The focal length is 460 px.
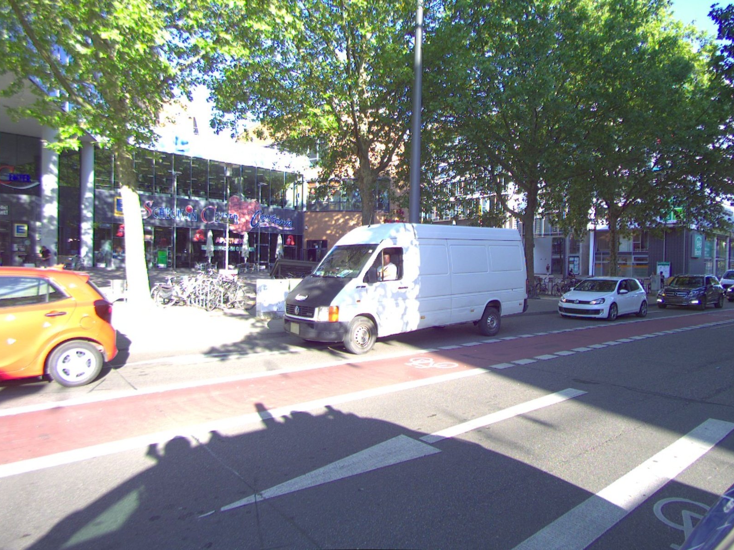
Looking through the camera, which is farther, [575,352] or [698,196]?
[698,196]

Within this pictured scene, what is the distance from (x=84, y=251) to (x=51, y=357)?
3323 cm

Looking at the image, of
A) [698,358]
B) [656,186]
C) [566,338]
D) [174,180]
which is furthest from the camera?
[174,180]

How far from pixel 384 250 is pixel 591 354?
4475 mm

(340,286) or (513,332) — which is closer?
(340,286)

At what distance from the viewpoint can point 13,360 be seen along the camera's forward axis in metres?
5.45

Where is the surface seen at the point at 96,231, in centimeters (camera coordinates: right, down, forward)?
(-2097, -322, 3540)

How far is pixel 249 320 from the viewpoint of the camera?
11529 mm

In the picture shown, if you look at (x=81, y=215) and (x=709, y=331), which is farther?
(x=81, y=215)

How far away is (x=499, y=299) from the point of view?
11.3m

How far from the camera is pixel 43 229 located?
27.0 m

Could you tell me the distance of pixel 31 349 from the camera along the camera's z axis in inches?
218

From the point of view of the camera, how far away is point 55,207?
90.0 feet

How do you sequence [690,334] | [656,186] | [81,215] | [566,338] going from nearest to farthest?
[566,338] < [690,334] < [656,186] < [81,215]

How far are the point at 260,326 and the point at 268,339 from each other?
4.04ft

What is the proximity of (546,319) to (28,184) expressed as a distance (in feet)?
105

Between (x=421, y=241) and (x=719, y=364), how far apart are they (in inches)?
218

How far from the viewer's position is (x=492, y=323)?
10884 millimetres

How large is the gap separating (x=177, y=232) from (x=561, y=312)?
108ft

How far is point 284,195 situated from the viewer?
4515cm

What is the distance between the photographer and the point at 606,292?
1520 centimetres

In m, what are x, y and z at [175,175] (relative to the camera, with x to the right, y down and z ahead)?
(-15.98, -7.96, 37.95)

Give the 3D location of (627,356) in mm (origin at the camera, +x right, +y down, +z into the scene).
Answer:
(4694, 1419, 8192)
